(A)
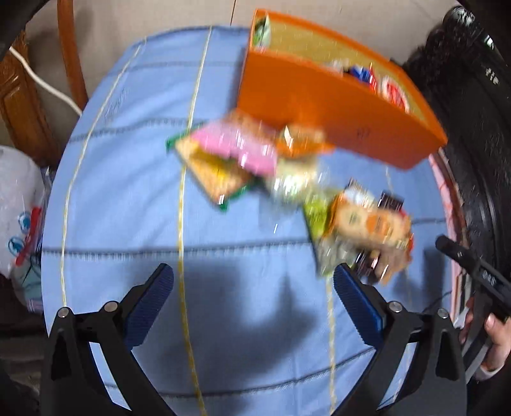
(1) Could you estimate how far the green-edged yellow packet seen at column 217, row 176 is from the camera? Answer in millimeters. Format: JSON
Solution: {"answer_mm": 191}
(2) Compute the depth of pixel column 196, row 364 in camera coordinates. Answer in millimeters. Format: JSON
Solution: {"answer_mm": 146}
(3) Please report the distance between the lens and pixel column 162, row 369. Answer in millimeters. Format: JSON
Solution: {"answer_mm": 136}
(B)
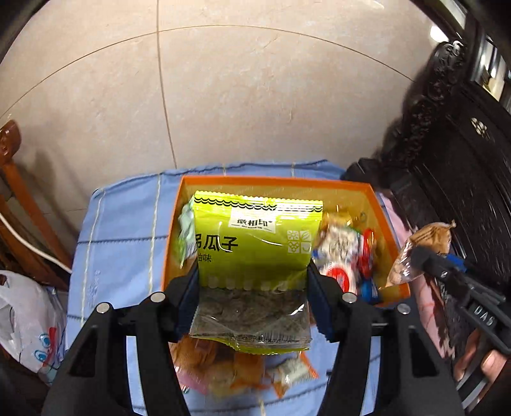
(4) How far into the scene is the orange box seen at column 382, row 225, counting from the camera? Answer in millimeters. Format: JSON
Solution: {"answer_mm": 276}
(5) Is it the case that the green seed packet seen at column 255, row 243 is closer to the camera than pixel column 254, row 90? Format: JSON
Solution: {"answer": true}
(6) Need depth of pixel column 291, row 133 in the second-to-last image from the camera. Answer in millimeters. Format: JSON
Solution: {"answer_mm": 161}
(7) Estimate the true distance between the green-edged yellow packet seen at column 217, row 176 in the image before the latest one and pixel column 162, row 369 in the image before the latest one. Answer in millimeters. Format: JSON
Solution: {"answer_mm": 211}
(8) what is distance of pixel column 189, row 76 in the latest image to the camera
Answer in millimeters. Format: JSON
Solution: {"answer_mm": 241}
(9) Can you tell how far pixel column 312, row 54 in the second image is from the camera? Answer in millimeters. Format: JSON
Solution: {"answer_mm": 230}
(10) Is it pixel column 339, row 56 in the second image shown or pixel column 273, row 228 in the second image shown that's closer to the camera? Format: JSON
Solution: {"answer": "pixel column 273, row 228 in the second image shown"}
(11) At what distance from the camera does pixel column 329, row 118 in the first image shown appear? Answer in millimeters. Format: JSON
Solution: {"answer_mm": 203}
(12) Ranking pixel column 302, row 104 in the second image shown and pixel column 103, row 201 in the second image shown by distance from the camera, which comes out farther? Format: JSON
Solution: {"answer": "pixel column 103, row 201 in the second image shown"}
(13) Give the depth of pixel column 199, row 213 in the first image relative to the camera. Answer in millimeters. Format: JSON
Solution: {"answer_mm": 195}
